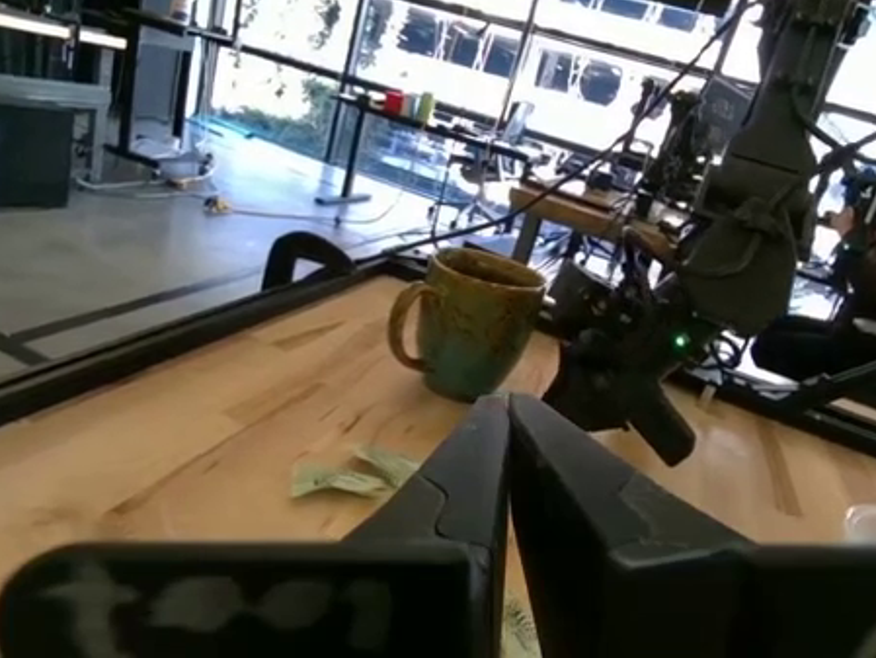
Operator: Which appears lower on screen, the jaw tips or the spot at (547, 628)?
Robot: the spot at (547, 628)
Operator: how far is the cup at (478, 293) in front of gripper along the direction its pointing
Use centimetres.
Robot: 37.7
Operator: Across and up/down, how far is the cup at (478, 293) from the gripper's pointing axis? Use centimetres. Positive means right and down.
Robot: [0.7, 10.0]
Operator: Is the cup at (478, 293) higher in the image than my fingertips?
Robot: yes
